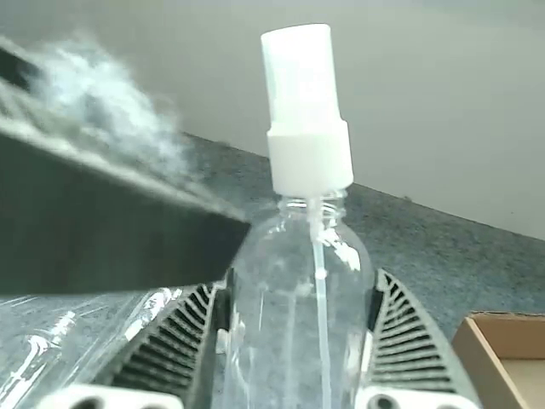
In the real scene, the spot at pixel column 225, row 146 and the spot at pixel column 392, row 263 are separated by 28 cm, point to point.
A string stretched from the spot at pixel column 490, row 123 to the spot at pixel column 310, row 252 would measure 37 cm.
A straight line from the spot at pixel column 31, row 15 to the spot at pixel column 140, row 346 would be 64 cm long.
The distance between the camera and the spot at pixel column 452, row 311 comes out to 31 cm.
